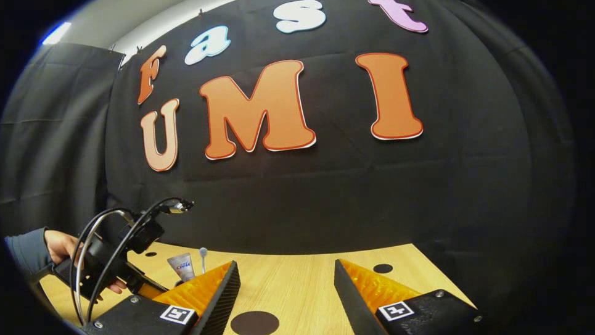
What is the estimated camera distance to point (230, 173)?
0.604 meters

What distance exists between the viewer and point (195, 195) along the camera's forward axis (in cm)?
64.5

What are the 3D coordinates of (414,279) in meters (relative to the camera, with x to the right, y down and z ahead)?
(0.283, 0.288, 0.325)

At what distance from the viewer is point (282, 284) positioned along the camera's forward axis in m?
0.408

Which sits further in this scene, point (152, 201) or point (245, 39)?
point (152, 201)

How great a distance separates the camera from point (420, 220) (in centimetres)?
49.4

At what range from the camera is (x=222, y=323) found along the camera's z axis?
0.239ft

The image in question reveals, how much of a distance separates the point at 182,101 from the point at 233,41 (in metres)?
0.333

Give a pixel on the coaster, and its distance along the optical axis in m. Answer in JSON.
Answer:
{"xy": [254, 324], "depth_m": 0.248}

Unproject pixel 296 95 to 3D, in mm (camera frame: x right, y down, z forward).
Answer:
(-1, -234, 530)

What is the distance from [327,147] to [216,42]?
665 millimetres

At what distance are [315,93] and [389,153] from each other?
27.8 cm

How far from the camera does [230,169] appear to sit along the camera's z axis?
60.3 cm

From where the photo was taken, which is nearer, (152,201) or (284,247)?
(284,247)

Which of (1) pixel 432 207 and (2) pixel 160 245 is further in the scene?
(2) pixel 160 245

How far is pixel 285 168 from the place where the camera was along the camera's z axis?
0.564m

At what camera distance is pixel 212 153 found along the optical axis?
608 mm

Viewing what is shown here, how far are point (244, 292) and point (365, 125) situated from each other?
581 millimetres
